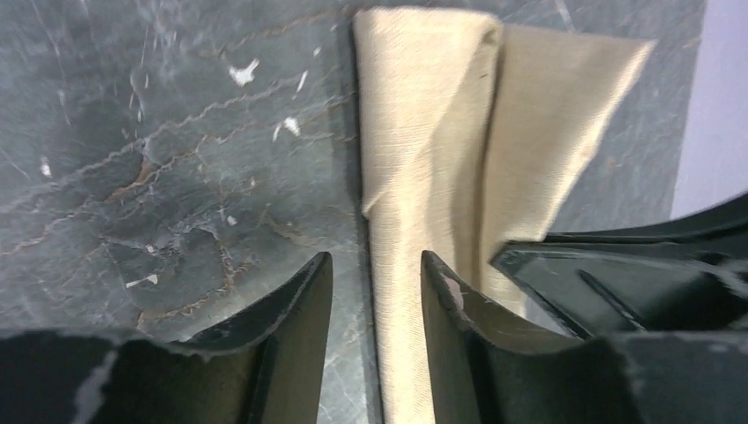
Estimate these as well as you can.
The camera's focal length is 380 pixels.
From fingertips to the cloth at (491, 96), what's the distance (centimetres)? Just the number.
10.5
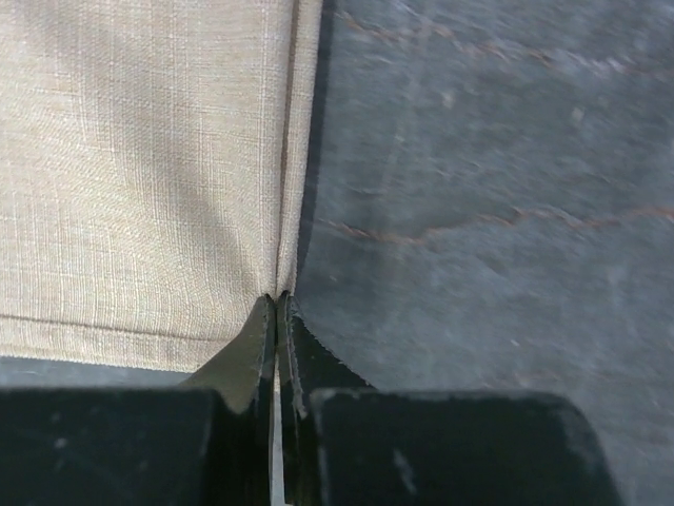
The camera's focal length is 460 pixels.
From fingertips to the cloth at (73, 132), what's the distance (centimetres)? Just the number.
8.5
